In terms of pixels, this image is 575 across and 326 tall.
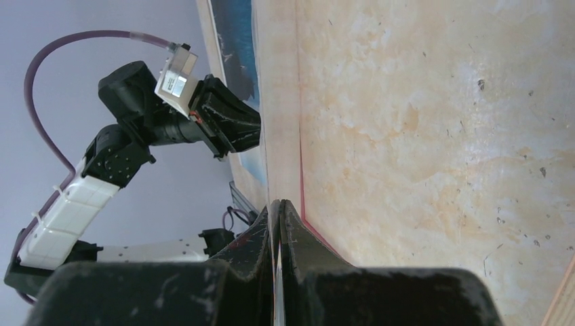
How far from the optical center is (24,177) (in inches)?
28.32

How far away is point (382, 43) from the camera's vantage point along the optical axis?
0.227 metres

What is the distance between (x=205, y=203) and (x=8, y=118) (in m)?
0.522

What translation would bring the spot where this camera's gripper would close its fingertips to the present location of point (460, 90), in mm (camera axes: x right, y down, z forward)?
(111, -66, 31)

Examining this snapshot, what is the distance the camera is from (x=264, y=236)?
0.095 m

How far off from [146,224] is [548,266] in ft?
3.024

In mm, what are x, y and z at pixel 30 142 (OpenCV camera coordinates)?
(-629, -54, 707)

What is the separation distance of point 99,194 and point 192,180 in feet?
1.583

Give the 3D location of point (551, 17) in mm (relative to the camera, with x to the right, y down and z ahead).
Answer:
(121, -67, 133)

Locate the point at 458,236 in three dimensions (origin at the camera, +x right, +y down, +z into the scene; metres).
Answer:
(0.123, 0.051, 0.209)

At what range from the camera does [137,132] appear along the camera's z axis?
0.405 metres

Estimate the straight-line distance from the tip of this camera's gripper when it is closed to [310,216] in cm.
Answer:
29.9

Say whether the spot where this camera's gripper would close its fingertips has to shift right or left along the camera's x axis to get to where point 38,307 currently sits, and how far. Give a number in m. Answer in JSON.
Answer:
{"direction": "left", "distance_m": 0.022}

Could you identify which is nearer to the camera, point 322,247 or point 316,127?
point 322,247

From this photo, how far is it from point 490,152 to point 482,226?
51mm

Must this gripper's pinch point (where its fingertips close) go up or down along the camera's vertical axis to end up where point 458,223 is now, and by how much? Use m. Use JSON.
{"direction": "down", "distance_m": 0.021}

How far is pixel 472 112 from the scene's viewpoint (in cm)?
17.7

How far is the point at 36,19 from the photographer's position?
65.9 cm

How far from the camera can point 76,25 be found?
690mm

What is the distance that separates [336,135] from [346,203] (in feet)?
0.260

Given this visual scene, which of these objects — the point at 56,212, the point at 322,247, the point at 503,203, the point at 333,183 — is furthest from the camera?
the point at 56,212

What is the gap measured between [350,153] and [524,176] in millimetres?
159

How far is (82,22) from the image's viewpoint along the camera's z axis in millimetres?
694

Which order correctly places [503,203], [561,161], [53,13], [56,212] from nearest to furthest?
[561,161] → [503,203] → [56,212] → [53,13]

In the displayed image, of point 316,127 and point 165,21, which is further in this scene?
point 165,21

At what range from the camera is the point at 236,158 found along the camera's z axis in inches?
30.32

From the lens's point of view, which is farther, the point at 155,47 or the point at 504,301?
the point at 155,47
